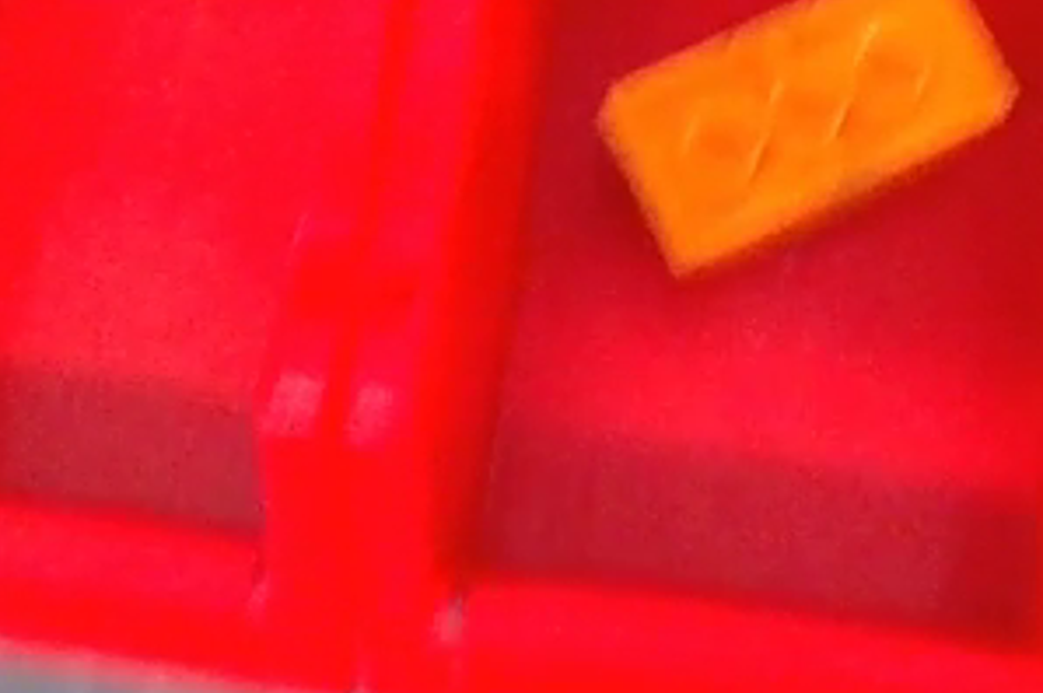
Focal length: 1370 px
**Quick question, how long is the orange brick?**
approx. 2.6 in

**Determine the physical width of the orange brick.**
approx. 1.4 in

